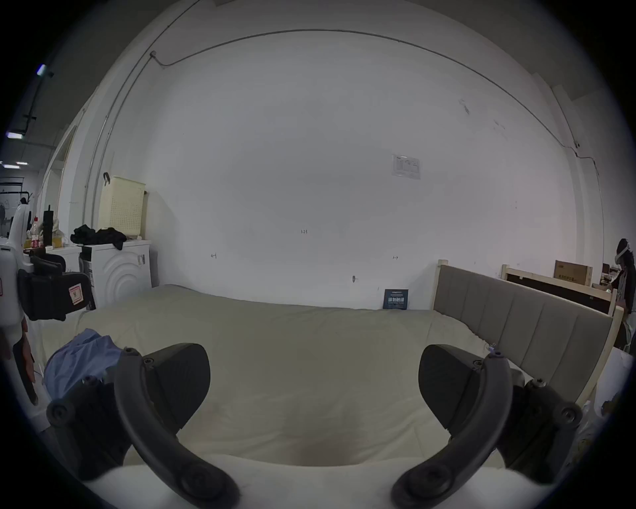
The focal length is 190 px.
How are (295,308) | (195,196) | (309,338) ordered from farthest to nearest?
(195,196) > (295,308) > (309,338)

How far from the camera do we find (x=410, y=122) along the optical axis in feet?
3.564

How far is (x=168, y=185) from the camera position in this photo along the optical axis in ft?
3.829

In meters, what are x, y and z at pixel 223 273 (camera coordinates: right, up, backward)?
(-0.658, -0.130, -1.204)

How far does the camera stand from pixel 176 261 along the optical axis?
47.76 inches

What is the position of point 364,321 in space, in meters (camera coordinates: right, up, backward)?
(0.245, -0.353, -0.934)

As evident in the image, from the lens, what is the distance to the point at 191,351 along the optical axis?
0.215ft

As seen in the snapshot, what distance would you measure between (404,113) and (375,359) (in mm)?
1615

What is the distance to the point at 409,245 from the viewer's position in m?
1.162

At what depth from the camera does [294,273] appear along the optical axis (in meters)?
1.190

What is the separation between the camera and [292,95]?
3.580 ft

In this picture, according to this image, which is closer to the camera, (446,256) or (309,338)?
(309,338)

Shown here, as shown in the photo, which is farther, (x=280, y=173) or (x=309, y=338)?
(x=280, y=173)

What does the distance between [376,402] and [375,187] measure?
114.2 cm

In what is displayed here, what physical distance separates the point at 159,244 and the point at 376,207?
67.50 inches

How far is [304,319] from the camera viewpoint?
0.928 metres

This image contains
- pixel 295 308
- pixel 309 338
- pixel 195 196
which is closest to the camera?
pixel 309 338

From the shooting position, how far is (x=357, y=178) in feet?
3.736

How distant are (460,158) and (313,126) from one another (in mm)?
1179

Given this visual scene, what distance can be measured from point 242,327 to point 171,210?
3.780ft

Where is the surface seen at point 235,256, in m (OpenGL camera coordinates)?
(-0.555, -0.009, -1.193)

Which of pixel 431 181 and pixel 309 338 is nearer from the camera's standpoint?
pixel 309 338

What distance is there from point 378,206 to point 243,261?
37.68 inches
